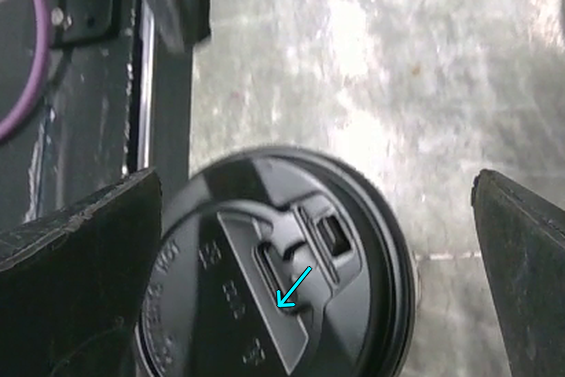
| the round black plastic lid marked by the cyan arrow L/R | left |
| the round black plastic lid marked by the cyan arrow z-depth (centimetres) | 15 |
